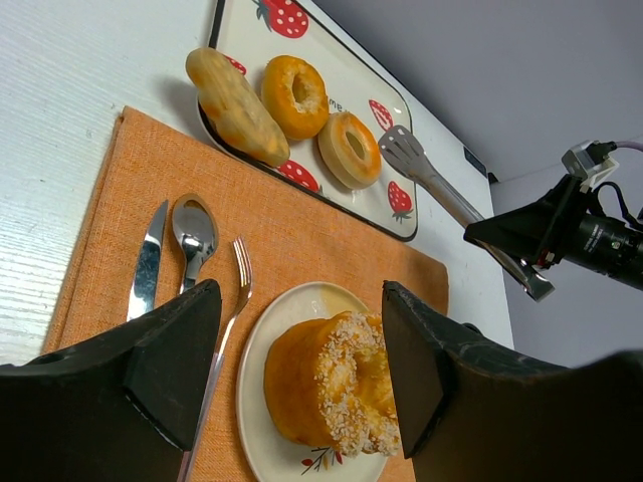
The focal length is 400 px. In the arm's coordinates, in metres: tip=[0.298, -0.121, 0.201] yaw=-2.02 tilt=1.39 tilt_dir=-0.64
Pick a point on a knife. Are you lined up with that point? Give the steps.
Knife: pixel (146, 275)
Spot straight below the gripper: (117, 345)
Gap right in the image ≈ 0.008 m
Gap up in the image ≈ 0.052 m
Image right, in the arm's axes = (cos(yaw), sin(yaw)) = (cos(-2.02), sin(-2.02)) = (-0.434, -0.901)
Image up, in the arm's axes = (-sin(yaw), cos(yaw)) = (0.901, -0.434)
Move = gap right · image right + gap up · image up = 0.008 · (-0.434, -0.901) + 0.052 · (0.901, -0.434) = (0.043, -0.030) m
Target = tip + move = (0.298, -0.121) + (0.043, -0.030) = (0.341, -0.151) m
Length of the move = √(0.043² + (-0.030)²) = 0.052 m
Lined up (within 0.02 m)? 0.052 ≥ 0.02, so no
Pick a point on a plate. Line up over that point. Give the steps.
Plate: pixel (277, 459)
Spot straight below the gripper: (117, 345)
Gap right in the image ≈ 0.141 m
Gap up in the image ≈ -0.074 m
Image right, in the arm's axes = (cos(yaw), sin(yaw)) = (cos(-2.02), sin(-2.02)) = (-0.434, -0.901)
Image up, in the arm's axes = (-sin(yaw), cos(yaw)) = (0.901, -0.434)
Move = gap right · image right + gap up · image up = 0.141 · (-0.434, -0.901) + (-0.074) · (0.901, -0.434) = (-0.128, -0.095) m
Target = tip + move = (0.298, -0.121) + (-0.128, -0.095) = (0.170, -0.216) m
Length of the move = √((-0.128)² + (-0.095)²) = 0.159 m
Lined up before the move (within 0.02 m)? 0.159 ≥ 0.02, so no
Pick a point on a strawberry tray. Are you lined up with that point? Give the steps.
Strawberry tray: pixel (253, 30)
Spot straight below the gripper: (117, 345)
Gap right in the image ≈ 0.071 m
Gap up in the image ≈ 0.360 m
Image right, in the arm's axes = (cos(yaw), sin(yaw)) = (cos(-2.02), sin(-2.02)) = (-0.434, -0.901)
Image up, in the arm's axes = (-sin(yaw), cos(yaw)) = (0.901, -0.434)
Move = gap right · image right + gap up · image up = 0.071 · (-0.434, -0.901) + 0.360 · (0.901, -0.434) = (0.294, -0.220) m
Target = tip + move = (0.298, -0.121) + (0.294, -0.220) = (0.592, -0.341) m
Length of the move = √(0.294² + (-0.220)²) = 0.367 m
Lined up (within 0.02 m)? 0.367 ≥ 0.02, so no
